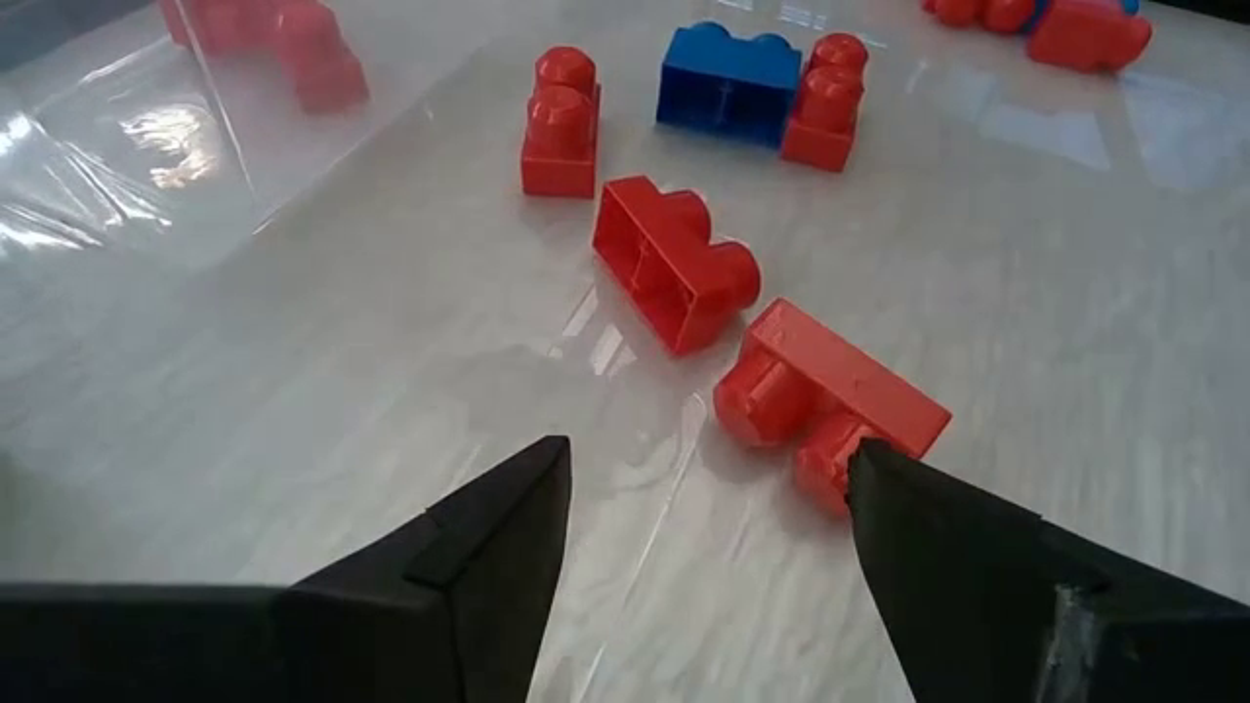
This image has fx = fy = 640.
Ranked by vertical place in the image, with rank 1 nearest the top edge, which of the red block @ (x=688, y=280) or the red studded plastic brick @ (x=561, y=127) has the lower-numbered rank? The red studded plastic brick
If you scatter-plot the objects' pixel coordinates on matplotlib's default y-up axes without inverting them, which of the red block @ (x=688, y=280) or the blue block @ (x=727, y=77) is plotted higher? The red block
